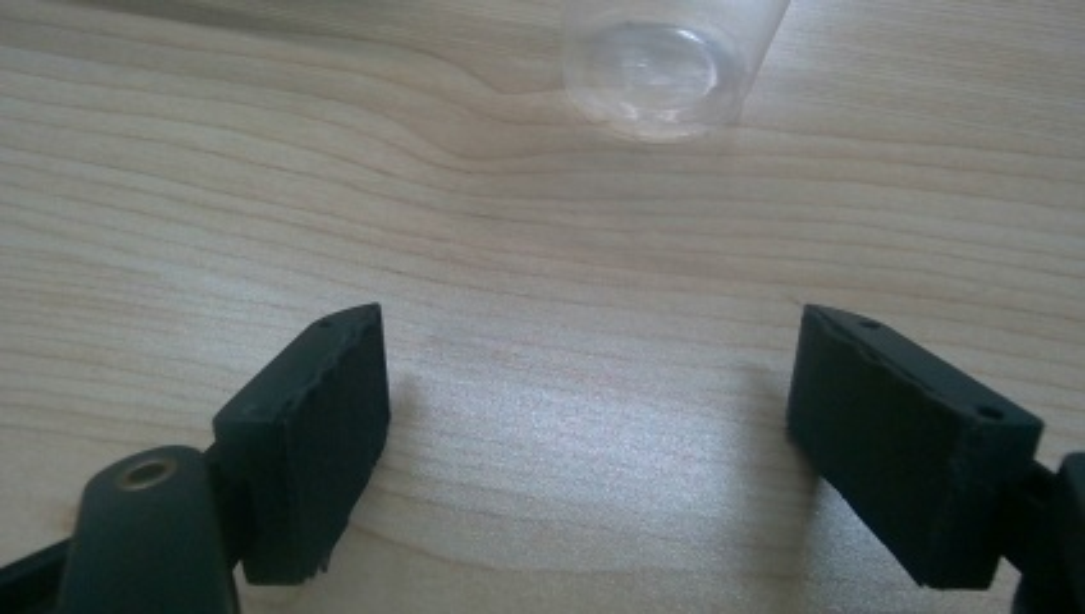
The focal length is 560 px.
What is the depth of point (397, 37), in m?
0.16
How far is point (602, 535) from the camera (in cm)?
9.5
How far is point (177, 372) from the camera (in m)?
0.11
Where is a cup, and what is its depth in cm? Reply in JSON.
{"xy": [661, 57], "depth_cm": 15.3}
